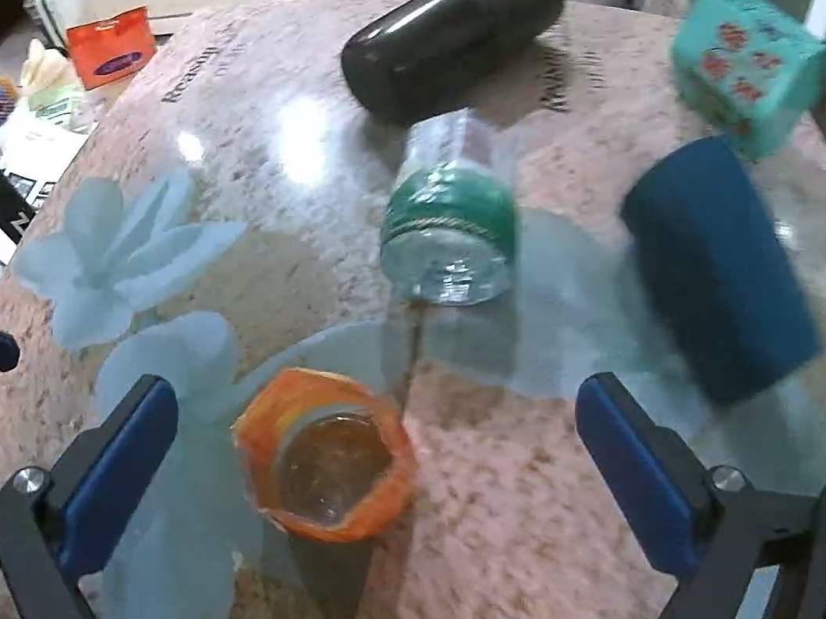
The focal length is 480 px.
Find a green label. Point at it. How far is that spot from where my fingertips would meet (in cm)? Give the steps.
Where the fingertips would meet: pixel (383, 371), depth ~ 12.9 cm
Green label: pixel (459, 198), depth ~ 19.7 cm
Forward = object depth - fingertip depth = 19.7 - 12.9 = 6.8 cm
Right of the fingertips ~ 3.2 cm
Down from the fingertips ~ -5.4 cm
Straight-line distance = sqrt(forward**2 + right**2 + down**2) = sqrt(6.8**2 + 3.2**2 + (-5.4)**2) = 9.3 cm
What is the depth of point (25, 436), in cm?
21.6
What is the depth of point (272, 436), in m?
0.193
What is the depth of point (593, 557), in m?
0.157
